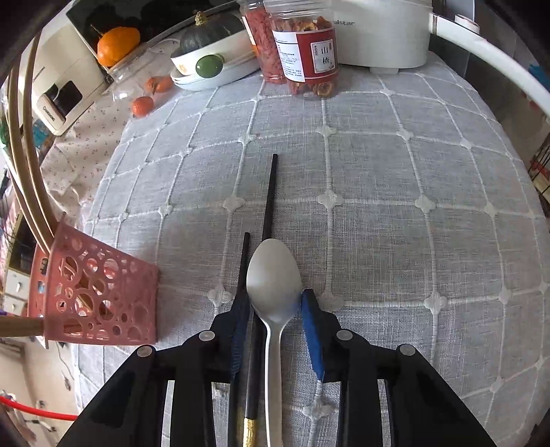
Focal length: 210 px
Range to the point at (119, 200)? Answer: 20.4 cm.
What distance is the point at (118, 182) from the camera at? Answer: 21.8 cm.
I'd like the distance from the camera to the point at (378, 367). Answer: 6.4 cm.
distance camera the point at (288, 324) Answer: 12.1 cm.
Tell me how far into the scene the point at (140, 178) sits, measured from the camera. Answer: 20.5 cm.
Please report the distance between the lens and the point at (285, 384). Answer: 10.7 cm.
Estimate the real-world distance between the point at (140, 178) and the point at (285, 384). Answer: 25.2 cm.
